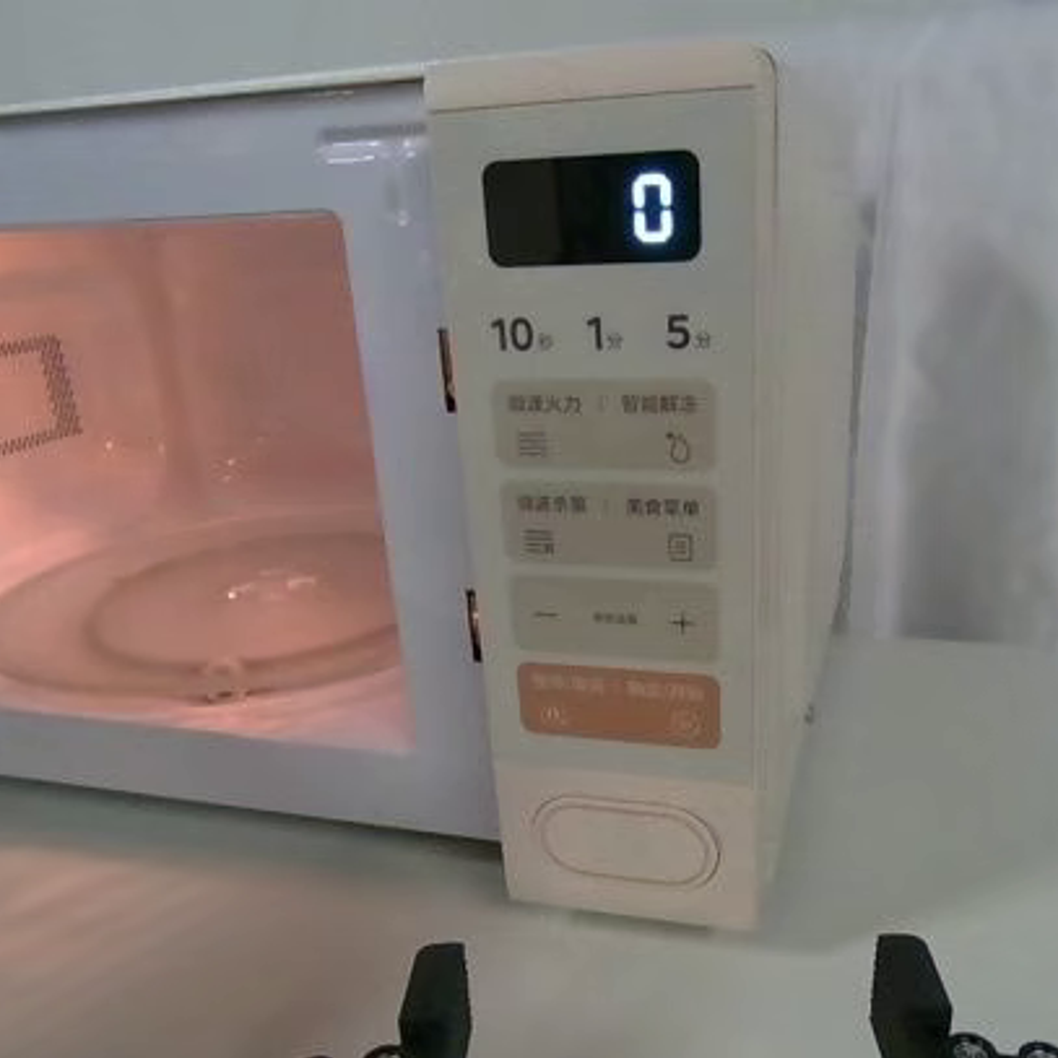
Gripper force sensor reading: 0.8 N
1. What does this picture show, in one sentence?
It shows a close view of a pale microwave and its control panel, with two dark gripper fingers in the foreground.
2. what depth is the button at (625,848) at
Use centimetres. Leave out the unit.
31.0
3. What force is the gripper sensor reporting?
0.8 N
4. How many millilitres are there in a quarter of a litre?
250 millilitres
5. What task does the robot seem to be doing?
It seems to be operating a microwave.
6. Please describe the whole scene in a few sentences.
A pale microwave with a lit interior sits on a light surface, and its control panel has a dark display, several grey touch areas and one orange one. The round turntable inside looks empty. Two dark gripper fingers show at the bottom edge, and the background is pale.
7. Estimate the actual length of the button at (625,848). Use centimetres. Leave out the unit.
5.6
